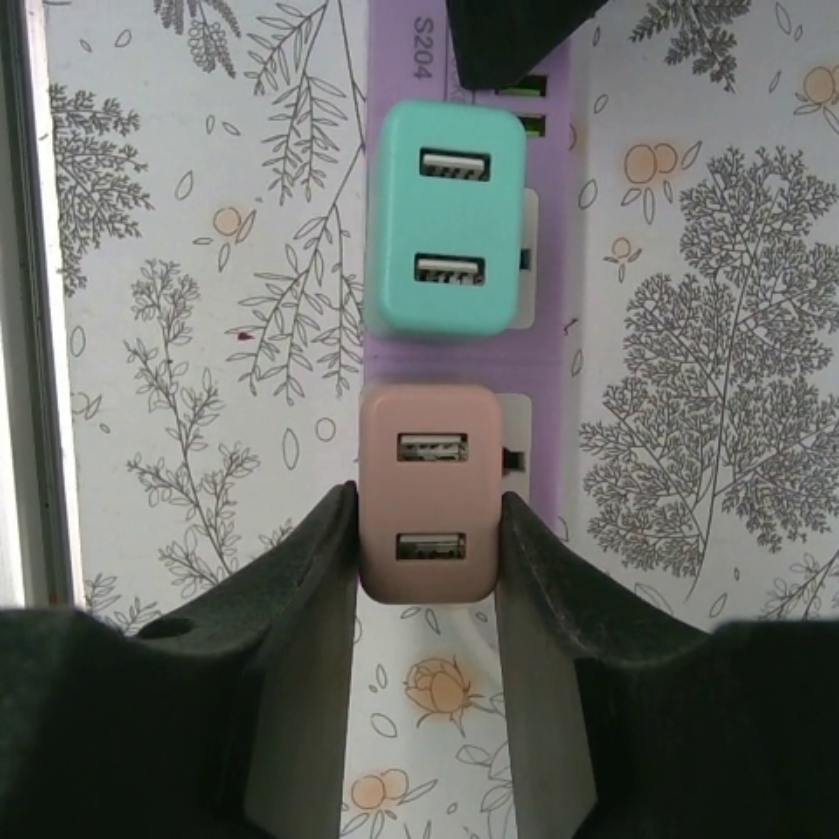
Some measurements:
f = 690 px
Question: Exchanging the pink plug at (430, 499) with the purple power strip, does the pink plug at (430, 499) travel toward the image's right or left side?
A. left
B. right
Answer: B

Question: From the viewpoint of someone facing the lens, which side is the pink plug at (430, 499) on when compared to the purple power strip, right or left?
A. left
B. right
Answer: B

